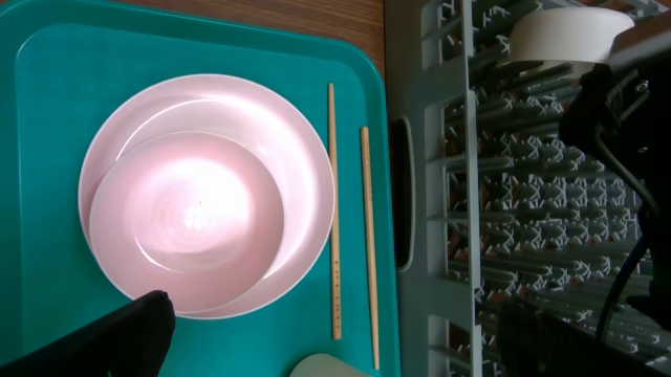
Could the fingertips reach the pink plate at column 187, row 225 only by traveling more than 9.9 centimeters in a straight line?
yes
Left or right: which lateral move takes the gripper toward the teal tray at column 89, row 50?
left
After the gripper moves 32 centimeters in its pointing direction, are the fingertips short of the point level with the teal tray at column 89, row 50?
no
Avoiding the teal tray at column 89, row 50: gripper up or down in frame?
down
